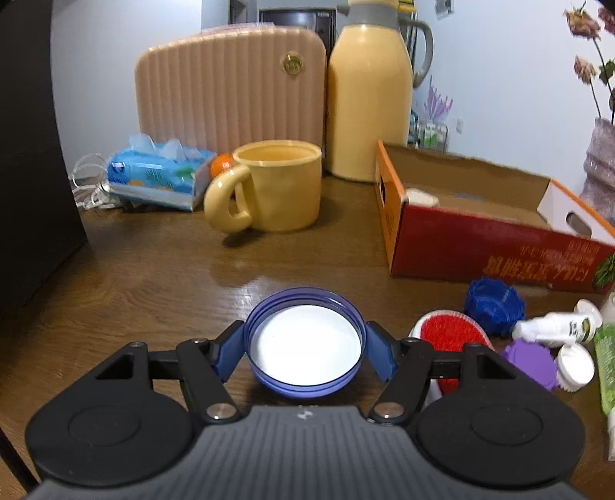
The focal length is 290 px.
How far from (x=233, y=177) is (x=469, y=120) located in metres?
1.753

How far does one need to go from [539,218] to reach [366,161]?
32.3cm

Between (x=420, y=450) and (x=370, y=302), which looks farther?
(x=370, y=302)

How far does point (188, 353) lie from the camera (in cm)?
9.0

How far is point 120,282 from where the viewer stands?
23.0 cm

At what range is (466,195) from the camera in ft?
1.321

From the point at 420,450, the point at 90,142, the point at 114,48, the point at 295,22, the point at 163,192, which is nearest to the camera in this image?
the point at 420,450

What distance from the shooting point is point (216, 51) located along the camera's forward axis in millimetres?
320

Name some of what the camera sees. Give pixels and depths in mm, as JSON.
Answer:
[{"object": "wooden table", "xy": [153, 277], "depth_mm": 238}, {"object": "red cardboard box", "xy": [495, 238], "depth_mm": 202}, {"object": "red brush", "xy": [450, 337], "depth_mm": 153}, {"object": "purple cap", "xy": [532, 359], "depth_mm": 142}, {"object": "blue cap", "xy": [494, 302], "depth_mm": 200}, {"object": "blue lid", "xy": [304, 348], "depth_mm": 142}]

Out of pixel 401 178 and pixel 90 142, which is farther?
pixel 90 142

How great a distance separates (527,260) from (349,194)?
0.251m

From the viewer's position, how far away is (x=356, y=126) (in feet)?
1.292

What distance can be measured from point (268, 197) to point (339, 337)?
0.174 m

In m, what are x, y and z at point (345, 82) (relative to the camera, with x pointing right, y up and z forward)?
(0.057, 0.254, 0.362)

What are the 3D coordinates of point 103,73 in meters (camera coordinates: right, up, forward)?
(-2.082, 1.874, 1.927)

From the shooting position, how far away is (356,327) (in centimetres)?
14.6

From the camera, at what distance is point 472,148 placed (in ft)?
4.671

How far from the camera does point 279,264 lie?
0.853ft
